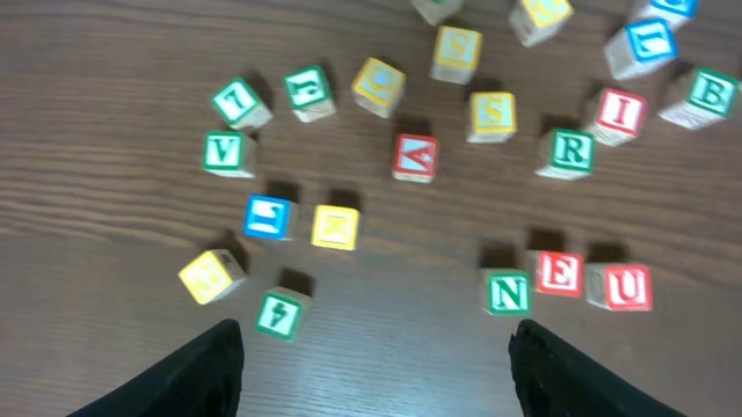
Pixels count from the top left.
left/right distance from the fingertips to the cube seen at <619, 284>
No need to be exact. Say it as you would aloud. Right by one hundred seventy-four millimetres
left/right distance from the fingertips to the yellow block seen at <336, 219>
No need to be exact. Say it as you would aloud. Left by twenty-seven millimetres
How far is it, along the gripper's heading, from the fingertips to the yellow block seen at <336, 219>? No need to be exact. Say it as you would aloud. One hundred seventy-five millimetres
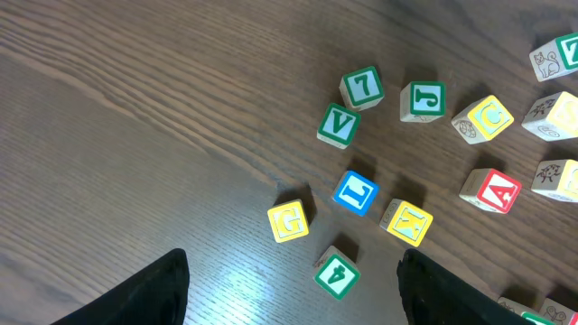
left/right distance from the fingertips to the yellow block seen at <287, 219>
No need to be exact. Say it as you would aloud. Left by two millimetres
left/right distance from the fingertips to the cube seen at <484, 118>
No need to be exact. Say it as you would aloud. Right by one hundred sixty-seven millimetres
How far is it, along the gripper's heading, from the fingertips to the yellow block seen at <287, 219>? No need to be exact. Say it as you would aloud. One hundred thirty-seven millimetres
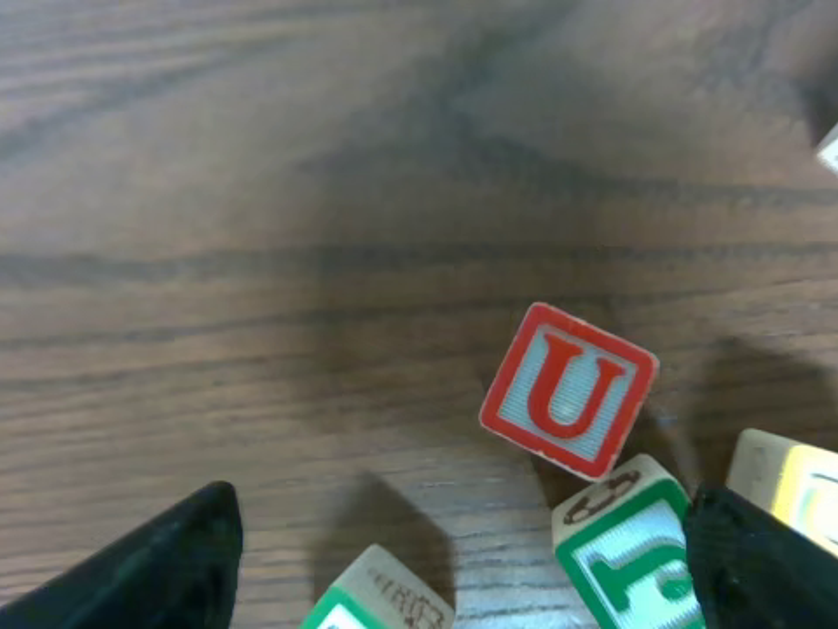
left/right distance from the fingertips to the block seen at <568, 392>
No need to be exact. Say it as you would aloud. Right by twenty-five millimetres
left/right distance from the fingertips to the cube seen at <618, 523>
No need to be exact. Say it as you would aloud. Right by thirty-five millimetres
How far is it, along the gripper's heading, from the fingertips to the block seen at <568, 392>? No need to be exact. Say it as you would aloud. Thirty-two millimetres
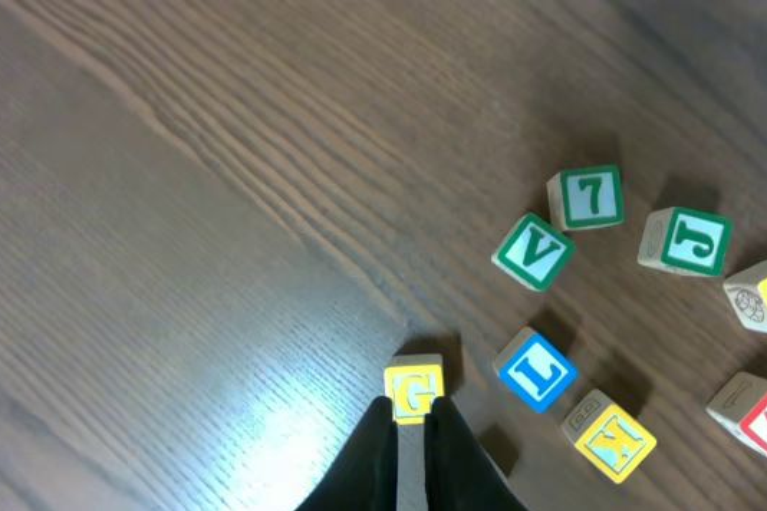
left/right distance from the fingertips to the yellow-faced cube seen at <414, 385>
No need to be exact. Say it as you would aloud. Right by four millimetres
How far is it, along the gripper's heading, from the fingertips to the yellow-faced cube seen at <414, 385>? No need to be exact. Say it as you would aloud. One hundred eighteen millimetres
